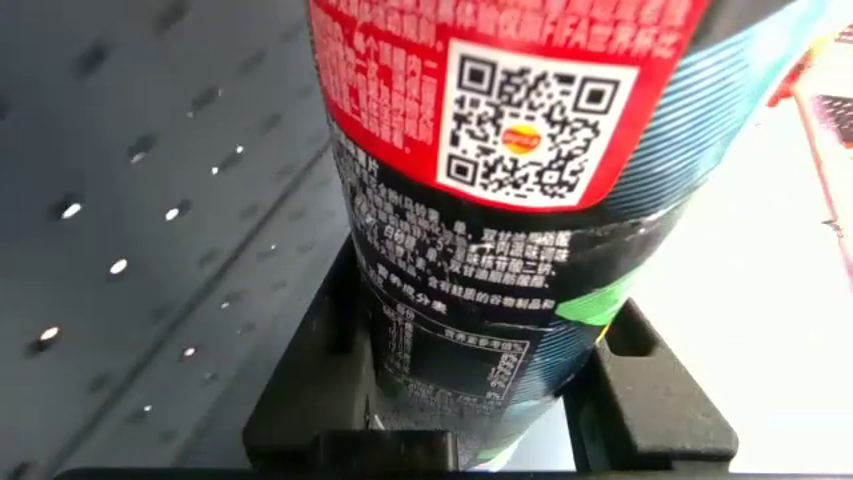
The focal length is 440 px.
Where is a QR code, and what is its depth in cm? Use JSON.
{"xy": [535, 107], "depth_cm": 4.1}
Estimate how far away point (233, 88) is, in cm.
14.4
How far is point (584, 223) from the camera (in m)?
0.050
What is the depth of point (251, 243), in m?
0.184
